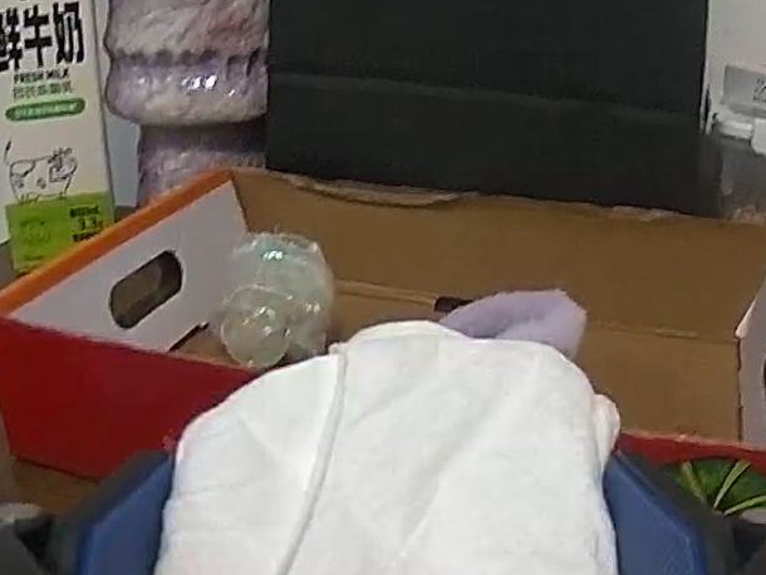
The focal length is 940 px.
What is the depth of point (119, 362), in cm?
33.2
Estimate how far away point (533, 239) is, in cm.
50.6
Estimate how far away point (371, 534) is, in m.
0.12
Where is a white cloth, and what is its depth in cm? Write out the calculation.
Position in the image: (387, 536)
Edges: (164, 531), (609, 520)
Size in pixels = sqrt((609 - 164)^2 + (531 - 520)^2) = 445 px
Physical size ≈ 6.0 cm
Depth = focal length * physical size / size in pixels = 940 * 6.0 / 445 = 12.7 cm
